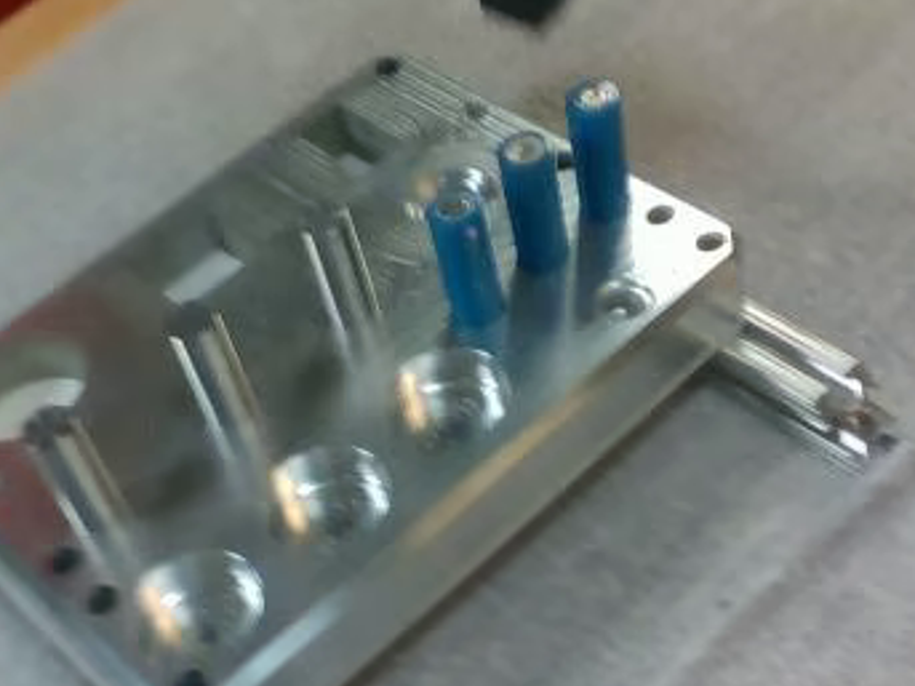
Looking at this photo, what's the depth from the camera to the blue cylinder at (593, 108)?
51.7 cm
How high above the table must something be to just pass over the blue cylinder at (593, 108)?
10.2 cm
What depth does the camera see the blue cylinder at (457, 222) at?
49.7 cm
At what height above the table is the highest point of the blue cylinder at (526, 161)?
10.2 cm
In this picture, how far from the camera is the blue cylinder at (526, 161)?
50.8 cm
